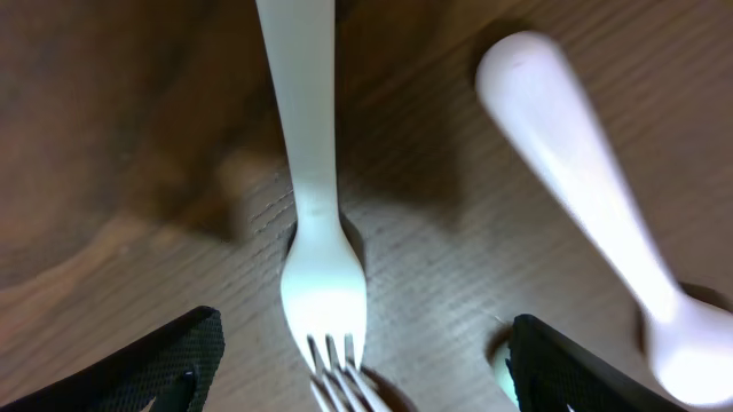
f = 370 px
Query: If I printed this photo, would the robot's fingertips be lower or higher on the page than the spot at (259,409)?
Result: Higher.
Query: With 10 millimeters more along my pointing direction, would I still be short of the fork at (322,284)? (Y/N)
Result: Y.
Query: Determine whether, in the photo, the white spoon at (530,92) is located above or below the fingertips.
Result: Above.
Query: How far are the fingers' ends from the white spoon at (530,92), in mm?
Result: 80
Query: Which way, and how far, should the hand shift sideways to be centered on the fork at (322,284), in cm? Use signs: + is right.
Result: -1.2
